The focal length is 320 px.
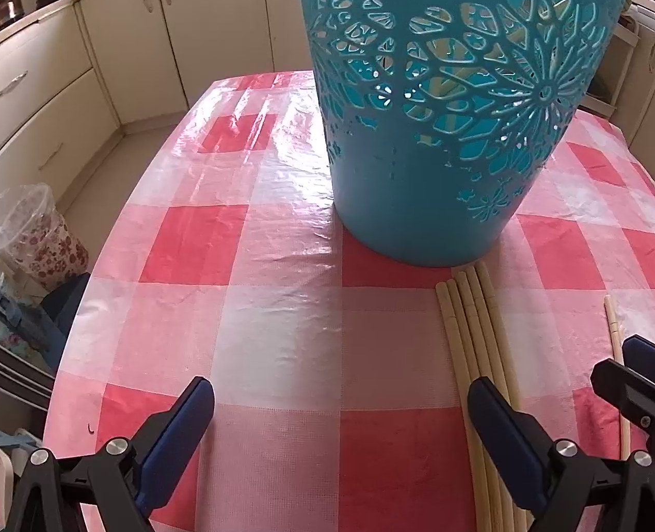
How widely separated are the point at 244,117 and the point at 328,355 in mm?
215

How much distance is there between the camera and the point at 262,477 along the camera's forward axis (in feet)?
0.32

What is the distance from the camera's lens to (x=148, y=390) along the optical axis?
117 millimetres

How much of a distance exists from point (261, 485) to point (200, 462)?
0.087 feet

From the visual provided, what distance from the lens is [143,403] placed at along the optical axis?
11.3 centimetres

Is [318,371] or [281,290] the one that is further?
[281,290]

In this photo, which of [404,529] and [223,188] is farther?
[223,188]

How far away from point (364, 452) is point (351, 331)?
0.169ft

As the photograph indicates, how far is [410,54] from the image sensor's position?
0.236 feet

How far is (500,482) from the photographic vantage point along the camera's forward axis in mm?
89

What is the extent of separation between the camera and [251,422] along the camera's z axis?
11.1 cm

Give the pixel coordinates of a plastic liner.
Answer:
(42, 245)

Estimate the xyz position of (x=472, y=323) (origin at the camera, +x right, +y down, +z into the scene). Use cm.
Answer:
(6.6, 2.6, 13.3)

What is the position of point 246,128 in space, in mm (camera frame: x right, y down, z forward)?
(-65, -111, 234)

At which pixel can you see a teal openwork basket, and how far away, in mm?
(449, 111), 82 mm

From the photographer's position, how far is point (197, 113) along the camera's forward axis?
25.3 cm

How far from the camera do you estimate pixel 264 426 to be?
0.11 meters

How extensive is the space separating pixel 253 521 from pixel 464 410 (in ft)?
0.31

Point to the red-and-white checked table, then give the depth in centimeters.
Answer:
(258,317), 13.9 centimeters

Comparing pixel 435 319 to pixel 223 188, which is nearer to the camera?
pixel 435 319
